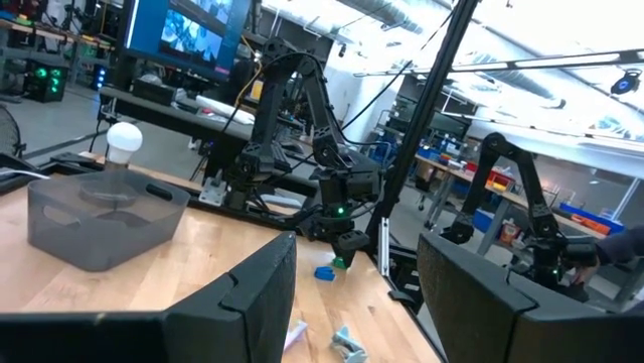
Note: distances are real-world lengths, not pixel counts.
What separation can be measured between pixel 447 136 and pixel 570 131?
5.776 feet

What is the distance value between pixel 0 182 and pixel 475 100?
574.3 centimetres

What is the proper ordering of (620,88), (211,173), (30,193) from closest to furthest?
(30,193)
(211,173)
(620,88)

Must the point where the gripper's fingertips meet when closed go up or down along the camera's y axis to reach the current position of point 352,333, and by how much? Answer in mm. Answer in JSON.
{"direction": "down", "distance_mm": 213}

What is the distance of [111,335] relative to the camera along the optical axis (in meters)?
0.036

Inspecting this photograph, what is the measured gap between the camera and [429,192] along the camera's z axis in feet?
18.346

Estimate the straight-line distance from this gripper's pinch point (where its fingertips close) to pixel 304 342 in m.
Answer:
0.396

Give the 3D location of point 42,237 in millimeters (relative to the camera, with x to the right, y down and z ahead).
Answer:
(-373, 70, 426)

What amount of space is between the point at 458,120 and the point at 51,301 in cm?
568.5

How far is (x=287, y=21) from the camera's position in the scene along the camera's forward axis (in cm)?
490.1

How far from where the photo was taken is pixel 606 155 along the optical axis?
15.513ft

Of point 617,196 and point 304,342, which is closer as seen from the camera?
point 304,342

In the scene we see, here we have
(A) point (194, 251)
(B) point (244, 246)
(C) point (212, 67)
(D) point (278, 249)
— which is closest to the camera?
(D) point (278, 249)

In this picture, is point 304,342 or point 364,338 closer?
point 304,342

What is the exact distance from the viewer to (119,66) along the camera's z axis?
0.973m

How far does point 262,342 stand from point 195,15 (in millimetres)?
1293

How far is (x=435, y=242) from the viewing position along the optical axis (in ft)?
0.307

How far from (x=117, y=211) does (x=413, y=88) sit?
493.5 centimetres

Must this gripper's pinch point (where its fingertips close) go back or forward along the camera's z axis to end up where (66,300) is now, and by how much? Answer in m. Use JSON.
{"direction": "forward", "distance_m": 0.261}

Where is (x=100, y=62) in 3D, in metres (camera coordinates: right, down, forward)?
(-3.287, -1.795, 4.718)

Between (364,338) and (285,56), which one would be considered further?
(285,56)

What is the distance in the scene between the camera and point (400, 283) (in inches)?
35.39

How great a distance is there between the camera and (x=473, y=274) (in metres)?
0.073

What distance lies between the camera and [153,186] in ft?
1.993

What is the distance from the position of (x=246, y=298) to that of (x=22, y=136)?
3829 mm

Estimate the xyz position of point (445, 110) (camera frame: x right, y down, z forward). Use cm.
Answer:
(198.3, -122.1, 534.0)

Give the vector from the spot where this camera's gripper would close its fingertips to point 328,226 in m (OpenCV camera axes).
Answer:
(-0.002, 0.067, 0.566)
